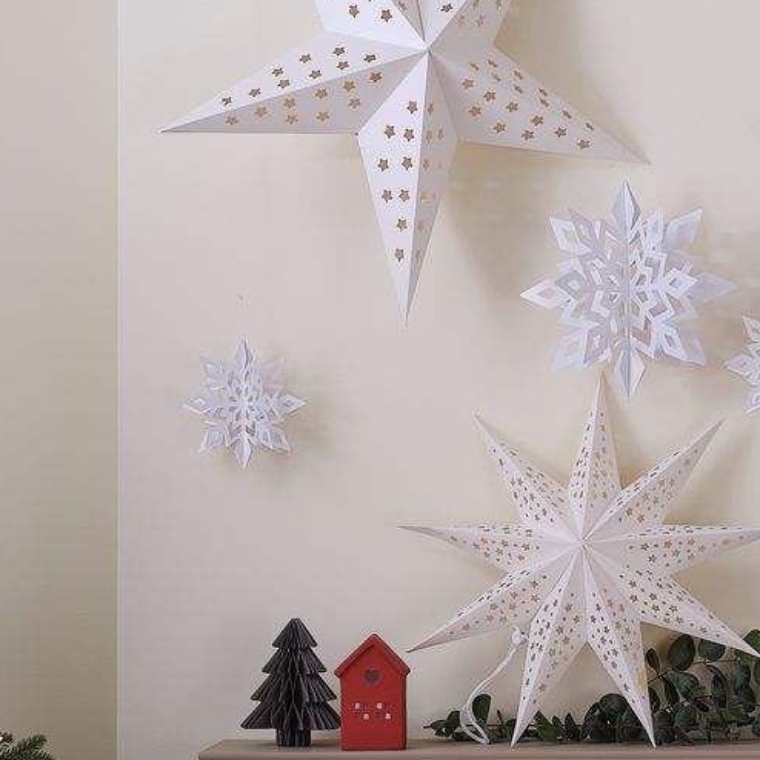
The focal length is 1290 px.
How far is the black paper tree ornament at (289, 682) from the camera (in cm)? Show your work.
Edges: (293, 618), (293, 747)
Actual span ≈ 16.9 cm
Span in pixels = 747 − 618 = 129 px
Depth = focal length × actual span / span in pixels = 1290 × 16.9 / 129 = 169.0 cm
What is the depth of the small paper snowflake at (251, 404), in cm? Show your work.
Edges: (248, 345), (201, 451)
Actual span ≈ 16.1 cm
Span in pixels = √((248 − 201)² + (451 − 345)²) = 116 px
Depth = focal length × actual span / span in pixels = 1290 × 16.1 / 116 = 179.0 cm
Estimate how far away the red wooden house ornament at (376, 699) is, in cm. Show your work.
Edges: (371, 634), (371, 751)
Actual span ≈ 15.2 cm
Span in pixels = 751 − 634 = 117 px
Depth = focal length × actual span / span in pixels = 1290 × 15.2 / 117 = 167.6 cm
